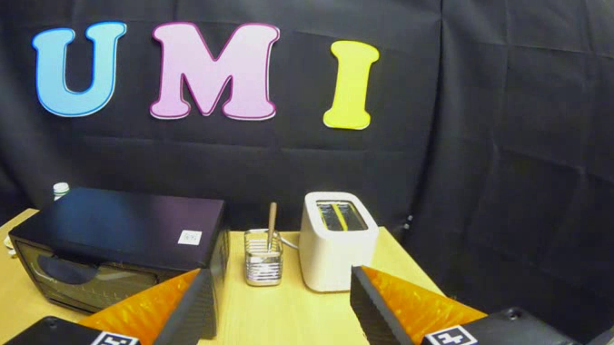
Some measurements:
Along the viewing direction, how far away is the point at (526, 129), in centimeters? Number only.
72.1
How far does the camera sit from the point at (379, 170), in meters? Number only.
1.028
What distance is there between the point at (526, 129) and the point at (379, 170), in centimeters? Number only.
53.6
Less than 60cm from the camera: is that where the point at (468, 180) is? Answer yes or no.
no
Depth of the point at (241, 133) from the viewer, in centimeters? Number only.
84.3
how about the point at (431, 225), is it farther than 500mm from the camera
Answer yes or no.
yes
